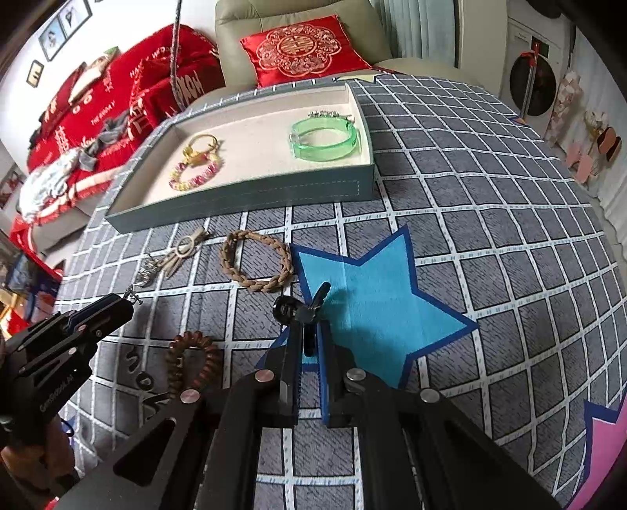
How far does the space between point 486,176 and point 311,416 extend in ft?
0.83

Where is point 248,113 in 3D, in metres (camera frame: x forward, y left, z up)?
(0.301, 0.088, 0.232)

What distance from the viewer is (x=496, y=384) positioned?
9.9 centimetres

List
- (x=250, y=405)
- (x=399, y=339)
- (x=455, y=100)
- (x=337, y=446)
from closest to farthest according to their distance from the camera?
(x=250, y=405), (x=337, y=446), (x=399, y=339), (x=455, y=100)

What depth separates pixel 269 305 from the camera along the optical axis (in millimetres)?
155

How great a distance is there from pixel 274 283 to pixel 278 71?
0.83 m

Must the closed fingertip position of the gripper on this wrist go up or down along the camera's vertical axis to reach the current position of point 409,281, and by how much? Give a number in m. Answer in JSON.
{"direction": "up", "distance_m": 0.028}

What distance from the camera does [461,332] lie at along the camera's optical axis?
122 mm

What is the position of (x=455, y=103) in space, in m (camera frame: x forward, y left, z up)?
(0.262, -0.236, 0.261)

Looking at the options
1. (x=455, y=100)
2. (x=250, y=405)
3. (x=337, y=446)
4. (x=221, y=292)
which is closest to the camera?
(x=250, y=405)

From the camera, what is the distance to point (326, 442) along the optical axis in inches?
4.22

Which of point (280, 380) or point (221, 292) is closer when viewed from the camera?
point (280, 380)

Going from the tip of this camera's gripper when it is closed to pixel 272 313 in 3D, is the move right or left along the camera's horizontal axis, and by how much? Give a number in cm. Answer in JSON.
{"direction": "left", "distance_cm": 2.1}

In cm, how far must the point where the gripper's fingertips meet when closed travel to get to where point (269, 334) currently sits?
2.9

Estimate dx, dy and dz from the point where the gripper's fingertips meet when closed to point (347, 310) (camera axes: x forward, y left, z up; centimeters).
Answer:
(1.5, -2.4, 1.1)

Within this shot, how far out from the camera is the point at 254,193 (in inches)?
7.16

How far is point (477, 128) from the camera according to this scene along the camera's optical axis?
22.1 cm

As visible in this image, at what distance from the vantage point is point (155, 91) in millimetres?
594

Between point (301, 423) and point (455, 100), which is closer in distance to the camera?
point (301, 423)

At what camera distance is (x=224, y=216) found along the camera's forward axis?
0.20 m

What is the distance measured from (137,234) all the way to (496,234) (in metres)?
0.35

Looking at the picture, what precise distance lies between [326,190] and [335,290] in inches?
3.05

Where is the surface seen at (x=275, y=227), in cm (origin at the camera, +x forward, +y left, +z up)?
(18.7, 2.5, 3.2)

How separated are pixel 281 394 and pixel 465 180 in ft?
0.74

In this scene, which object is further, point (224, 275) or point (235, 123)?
point (235, 123)

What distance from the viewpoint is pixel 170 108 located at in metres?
0.66

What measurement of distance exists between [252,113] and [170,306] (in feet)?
0.97
